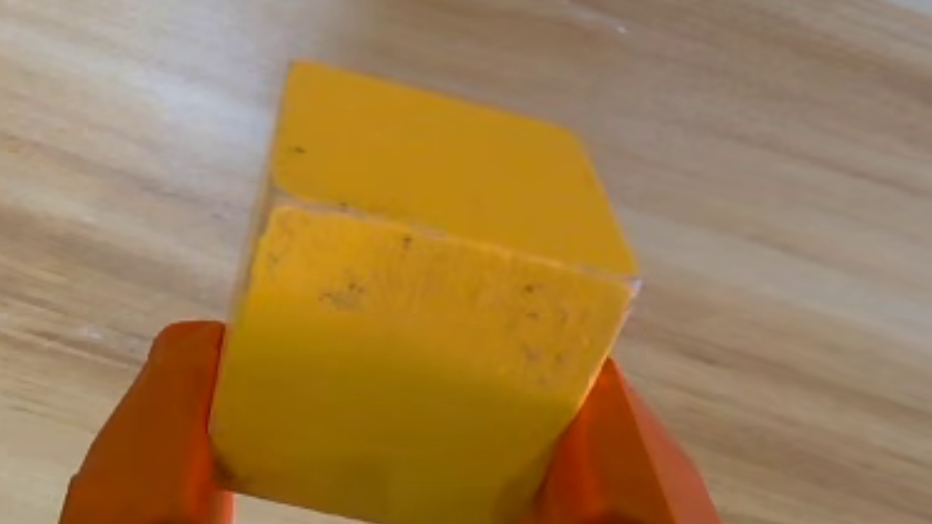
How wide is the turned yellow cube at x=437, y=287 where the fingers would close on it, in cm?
4.1 cm wide.
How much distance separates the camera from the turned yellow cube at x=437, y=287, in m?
The camera is 0.106 m from the turned yellow cube at x=437, y=287.
